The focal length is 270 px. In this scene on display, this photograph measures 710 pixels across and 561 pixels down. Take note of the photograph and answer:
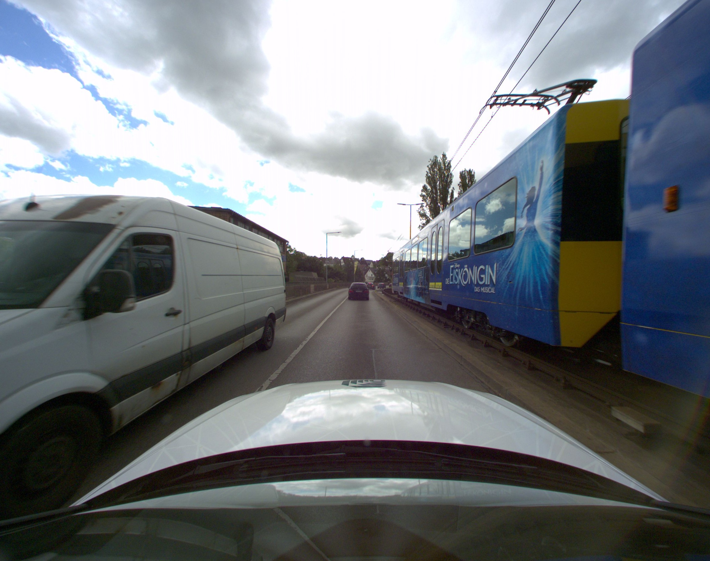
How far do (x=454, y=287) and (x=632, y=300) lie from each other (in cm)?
434

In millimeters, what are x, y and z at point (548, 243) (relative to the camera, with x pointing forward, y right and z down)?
(3661, 2603, -485)

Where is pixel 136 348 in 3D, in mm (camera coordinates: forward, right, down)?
(2441, -2052, 630)

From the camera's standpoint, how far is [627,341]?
2348 mm

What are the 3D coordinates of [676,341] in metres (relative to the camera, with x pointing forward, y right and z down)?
(1.98, 2.36, 0.46)

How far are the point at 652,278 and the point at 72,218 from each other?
614 centimetres

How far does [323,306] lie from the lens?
1602 cm

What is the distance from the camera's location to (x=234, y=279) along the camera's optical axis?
4.40 meters

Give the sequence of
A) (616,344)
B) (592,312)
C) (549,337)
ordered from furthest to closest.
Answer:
(549,337) → (592,312) → (616,344)

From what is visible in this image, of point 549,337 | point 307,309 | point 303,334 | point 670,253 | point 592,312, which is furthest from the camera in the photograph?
point 307,309

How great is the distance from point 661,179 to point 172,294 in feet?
14.7

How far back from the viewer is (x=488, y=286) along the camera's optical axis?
16.0ft

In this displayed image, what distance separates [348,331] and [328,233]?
142ft

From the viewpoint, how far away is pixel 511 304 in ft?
13.6

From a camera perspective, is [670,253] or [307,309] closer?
[670,253]

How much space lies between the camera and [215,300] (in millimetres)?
3779

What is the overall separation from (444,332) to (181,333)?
5.83m

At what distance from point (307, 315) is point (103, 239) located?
9011mm

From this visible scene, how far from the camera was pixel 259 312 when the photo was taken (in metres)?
5.39

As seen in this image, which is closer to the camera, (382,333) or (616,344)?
(616,344)

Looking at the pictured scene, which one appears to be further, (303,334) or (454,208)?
(303,334)

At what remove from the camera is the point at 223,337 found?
12.9 ft

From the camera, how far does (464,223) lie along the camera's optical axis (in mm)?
6098
